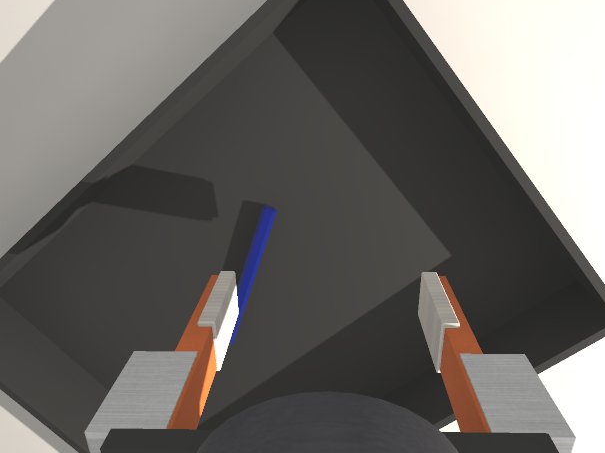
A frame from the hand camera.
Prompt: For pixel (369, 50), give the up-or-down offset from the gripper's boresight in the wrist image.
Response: Up by 8.3cm

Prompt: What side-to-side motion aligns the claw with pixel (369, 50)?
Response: Right by 1.7cm

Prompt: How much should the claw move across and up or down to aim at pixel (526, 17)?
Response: Right by 8.0cm; up by 9.6cm

